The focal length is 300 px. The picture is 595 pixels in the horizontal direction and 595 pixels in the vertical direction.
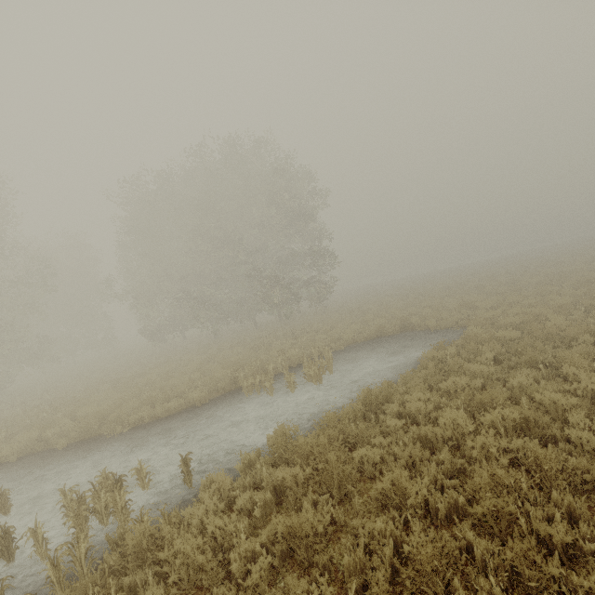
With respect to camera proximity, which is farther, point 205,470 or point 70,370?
point 70,370

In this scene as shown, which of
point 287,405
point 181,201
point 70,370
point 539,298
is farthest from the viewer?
point 70,370

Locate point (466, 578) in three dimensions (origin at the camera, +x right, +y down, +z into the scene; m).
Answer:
(1.91, 3.19, 3.37)

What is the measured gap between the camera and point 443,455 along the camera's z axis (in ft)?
16.5

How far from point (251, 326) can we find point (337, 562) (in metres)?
27.8

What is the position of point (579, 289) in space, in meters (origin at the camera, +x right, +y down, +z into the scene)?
(12.86, -0.36, 13.55)

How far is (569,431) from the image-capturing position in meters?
4.83

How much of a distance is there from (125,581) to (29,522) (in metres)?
4.66

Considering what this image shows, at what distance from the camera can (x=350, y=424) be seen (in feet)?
21.8

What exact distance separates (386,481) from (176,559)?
3.14 meters

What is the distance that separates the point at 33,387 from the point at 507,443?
32280mm

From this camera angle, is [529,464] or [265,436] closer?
[529,464]

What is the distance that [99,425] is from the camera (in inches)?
457

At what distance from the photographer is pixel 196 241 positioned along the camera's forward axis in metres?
25.5

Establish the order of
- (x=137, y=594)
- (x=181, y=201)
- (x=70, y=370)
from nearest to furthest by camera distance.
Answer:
(x=137, y=594), (x=181, y=201), (x=70, y=370)

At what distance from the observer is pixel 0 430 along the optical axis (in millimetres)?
11938

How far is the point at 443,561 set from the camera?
3.19 metres

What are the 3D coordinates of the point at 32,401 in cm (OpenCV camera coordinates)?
(-1564, 611, 1753)

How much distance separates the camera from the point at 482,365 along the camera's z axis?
303 inches

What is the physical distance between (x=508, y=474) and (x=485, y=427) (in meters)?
1.40

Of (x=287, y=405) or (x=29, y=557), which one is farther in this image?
(x=287, y=405)
